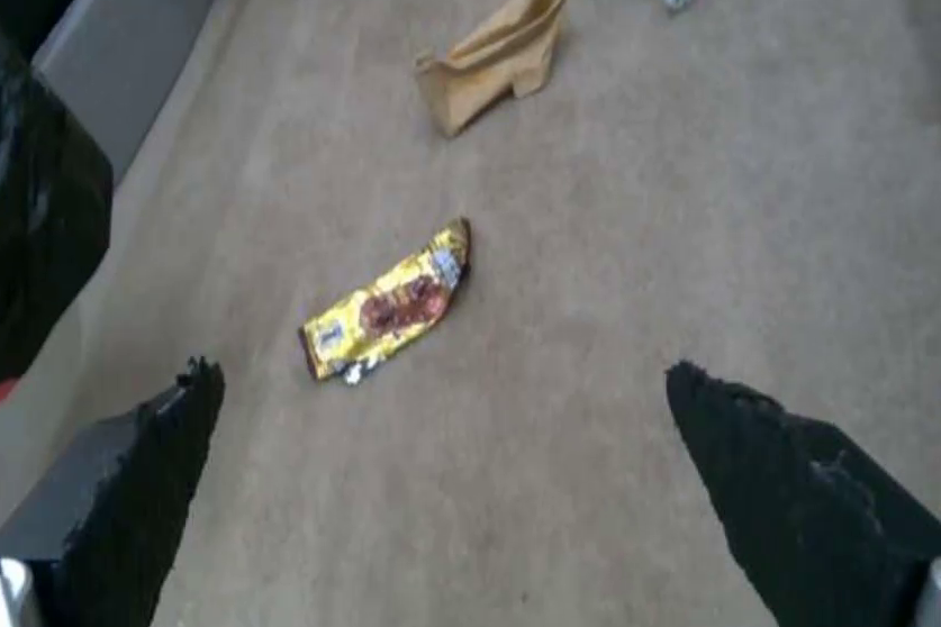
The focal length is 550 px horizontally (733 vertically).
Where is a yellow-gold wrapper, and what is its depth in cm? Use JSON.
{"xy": [386, 303], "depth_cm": 58.3}
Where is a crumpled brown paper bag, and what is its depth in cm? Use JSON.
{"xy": [497, 57], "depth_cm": 65.0}
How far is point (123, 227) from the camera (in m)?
0.918
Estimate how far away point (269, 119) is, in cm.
88.2
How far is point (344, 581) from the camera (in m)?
0.480
